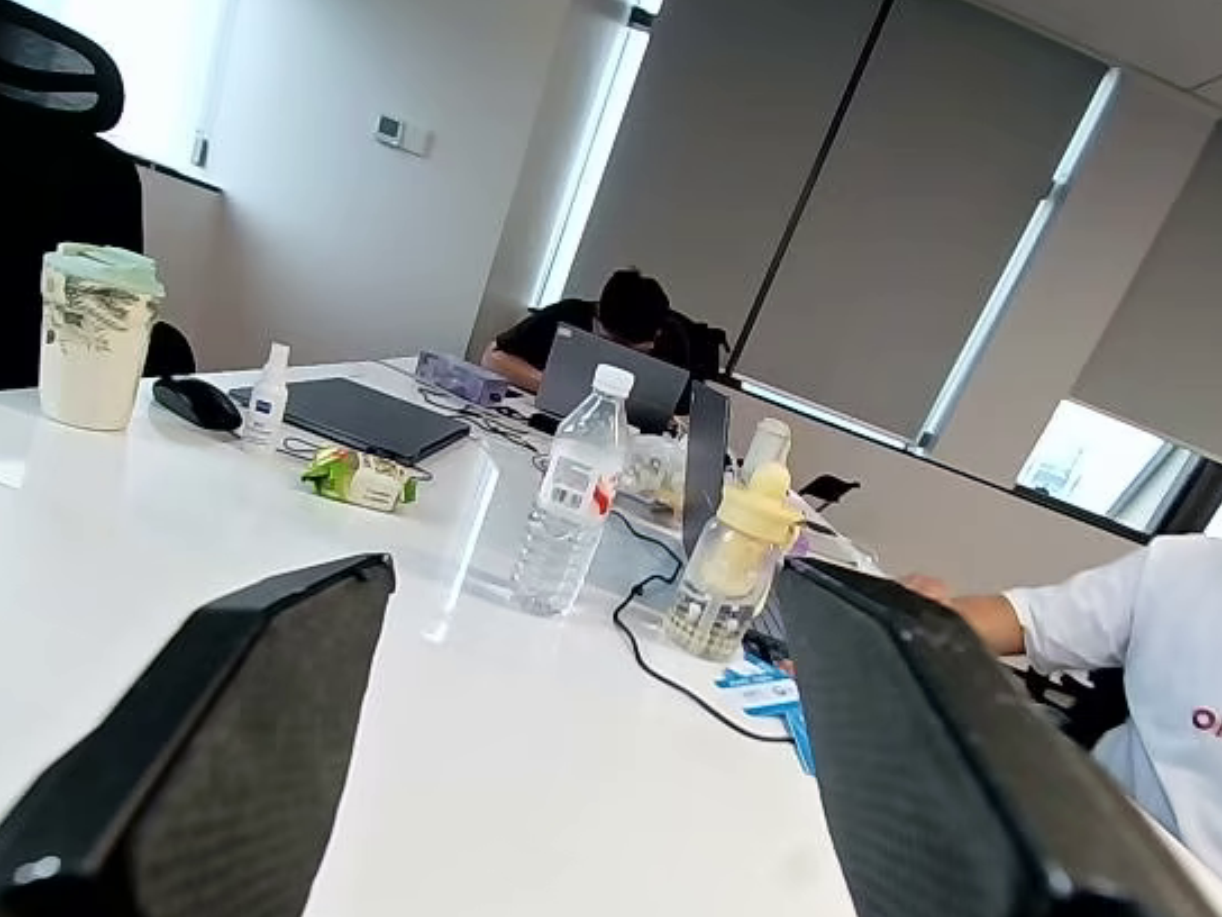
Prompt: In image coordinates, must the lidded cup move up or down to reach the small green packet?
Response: Down.

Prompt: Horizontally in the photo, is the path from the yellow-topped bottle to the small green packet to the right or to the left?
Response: Left.

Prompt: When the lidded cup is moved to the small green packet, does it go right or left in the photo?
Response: Right.

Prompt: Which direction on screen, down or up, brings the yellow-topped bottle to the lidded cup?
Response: Up.

